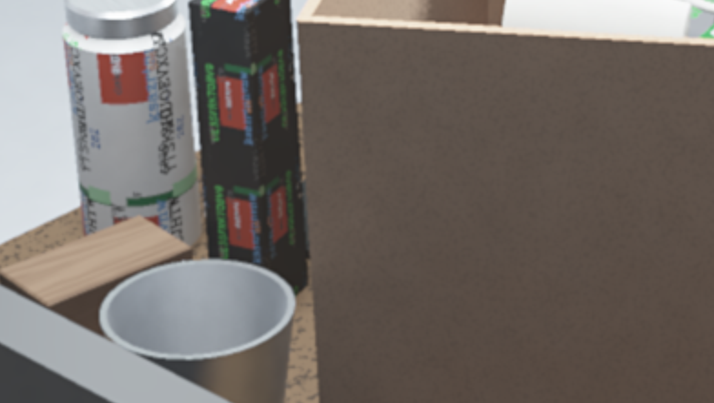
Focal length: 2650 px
The 3D distance between the jar at (x=132, y=103) and pixel (x=297, y=228) comes to 0.11m.
The camera is separated from the jar at (x=132, y=103) by 1.37m.
From pixel (x=665, y=216) to the box at (x=250, y=124) it is 0.25m.
